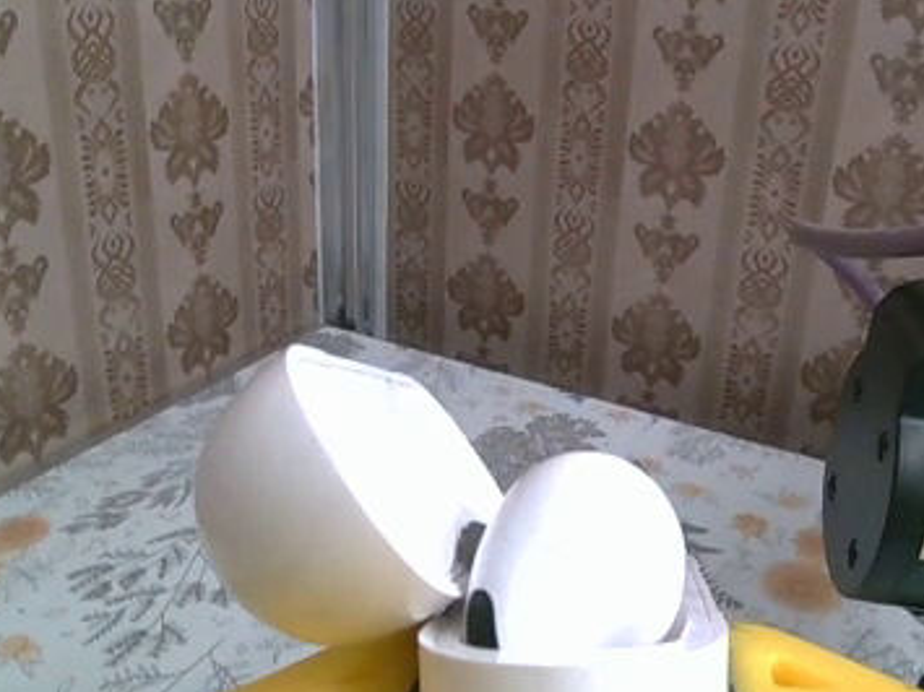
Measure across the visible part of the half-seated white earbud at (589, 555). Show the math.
Real size ≈ 1.5 cm
Edge pixels: (477, 555), (685, 555)
Size in the image = 685 − 477 = 208 px
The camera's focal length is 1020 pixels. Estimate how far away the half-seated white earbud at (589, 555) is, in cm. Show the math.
Distance from the camera = focal length × real size / size in the image = 1020 × 1.5 / 208 = 7.4 cm
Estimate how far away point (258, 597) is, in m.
0.068
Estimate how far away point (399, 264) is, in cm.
81.9
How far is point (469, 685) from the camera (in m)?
0.062
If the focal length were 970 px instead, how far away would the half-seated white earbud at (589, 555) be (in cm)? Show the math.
Distance from the camera = focal length × real size / size in the image = 970 × 1.5 / 208 = 7.0 cm
